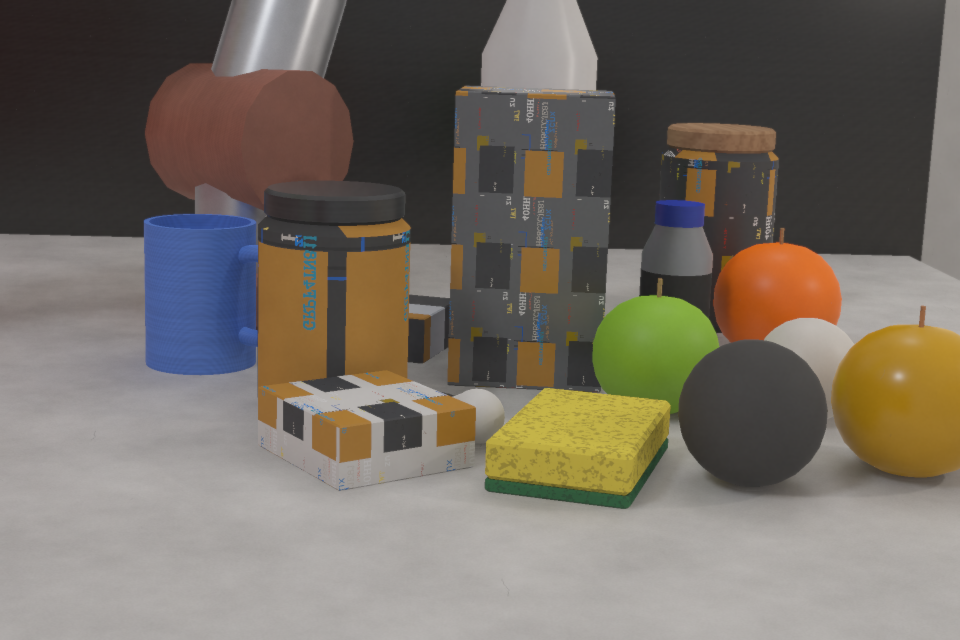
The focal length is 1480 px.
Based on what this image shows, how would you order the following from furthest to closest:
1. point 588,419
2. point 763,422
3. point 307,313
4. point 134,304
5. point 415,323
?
point 134,304
point 415,323
point 307,313
point 588,419
point 763,422

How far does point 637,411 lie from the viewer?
0.718 metres

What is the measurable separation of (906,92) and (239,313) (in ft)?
2.497

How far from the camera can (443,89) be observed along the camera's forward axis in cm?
134.2

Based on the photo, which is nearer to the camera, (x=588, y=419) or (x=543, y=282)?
(x=588, y=419)

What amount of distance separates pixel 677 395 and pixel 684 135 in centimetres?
28.2

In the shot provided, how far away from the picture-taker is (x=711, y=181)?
999 mm

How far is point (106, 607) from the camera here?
20.76 inches

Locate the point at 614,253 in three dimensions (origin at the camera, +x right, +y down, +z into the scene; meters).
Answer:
(0.124, -0.061, 1.355)

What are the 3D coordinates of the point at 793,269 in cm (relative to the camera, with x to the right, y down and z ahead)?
(19.4, -3.1, 91.3)

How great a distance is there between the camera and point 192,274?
84.8cm

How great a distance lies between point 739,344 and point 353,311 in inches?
7.87

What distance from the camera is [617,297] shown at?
3.749ft

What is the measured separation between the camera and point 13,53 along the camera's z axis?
4.318 feet

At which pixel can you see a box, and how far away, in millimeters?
[529, 236], 835 millimeters

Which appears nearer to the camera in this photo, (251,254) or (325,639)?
(325,639)

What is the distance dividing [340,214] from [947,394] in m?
0.306

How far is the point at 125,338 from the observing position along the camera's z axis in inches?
37.33
